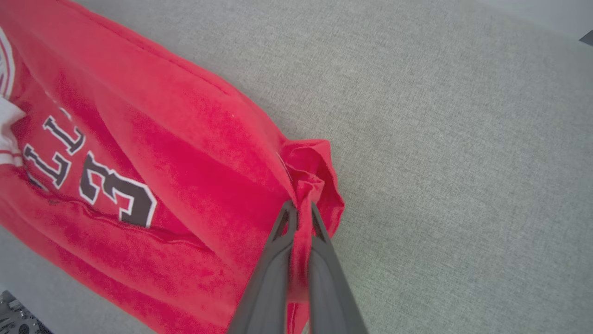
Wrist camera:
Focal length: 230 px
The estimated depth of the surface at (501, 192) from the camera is 17.0 centimeters.
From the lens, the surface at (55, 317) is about 17.9 centimeters away.
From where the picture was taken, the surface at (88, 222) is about 16.8 centimeters away.
